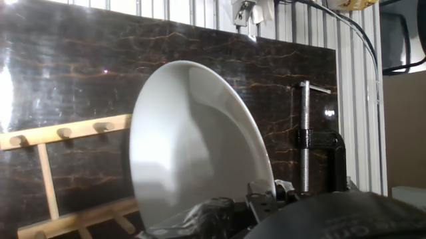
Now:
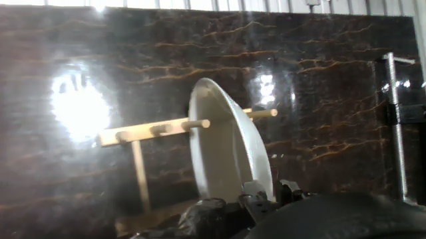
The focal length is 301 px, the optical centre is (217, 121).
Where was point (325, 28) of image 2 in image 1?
[249, 49]
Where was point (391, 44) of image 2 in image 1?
[311, 73]
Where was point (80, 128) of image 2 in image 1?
out of view
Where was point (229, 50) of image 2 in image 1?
[146, 56]
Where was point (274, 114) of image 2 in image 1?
hidden
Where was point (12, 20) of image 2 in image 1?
out of view
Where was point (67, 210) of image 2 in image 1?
out of view
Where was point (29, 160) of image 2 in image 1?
out of view
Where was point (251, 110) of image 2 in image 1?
hidden
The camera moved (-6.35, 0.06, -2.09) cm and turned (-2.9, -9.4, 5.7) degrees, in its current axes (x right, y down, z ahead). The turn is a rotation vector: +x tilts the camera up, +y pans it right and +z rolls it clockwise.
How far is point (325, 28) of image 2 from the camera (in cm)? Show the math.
In image 1: (249, 49)
Lens distortion: small
With the camera's turn undone = (249, 49) rotated by (2.9, 9.4, -5.7) degrees = (293, 25)
Disparity in x = 293 - 325 = -32 px
Pixels from centre = 293 - 217 = 76 px
Depth = (focal length * move right - pixels from centre * move ahead) / disparity = (301 * (-6.35) - 76 * (-2.09)) / (-32) = (-1911.35 - (-158.84)) / (-32) = -1752.51 / (-32) = 54.8 cm
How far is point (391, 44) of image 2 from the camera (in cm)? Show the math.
In image 1: (311, 73)
Lens distortion: small
With the camera's turn undone = (311, 73) rotated by (2.9, 9.4, -5.7) degrees = (363, 41)
Disparity in x = 363 - 391 = -28 px
Pixels from centre = 363 - 217 = 146 px
Depth = (focal length * move right - pixels from centre * move ahead) / disparity = (301 * (-6.35) - 146 * (-2.09)) / (-28) = (-1911.35 - (-305.14)) / (-28) = -1606.21 / (-28) = 57.4 cm
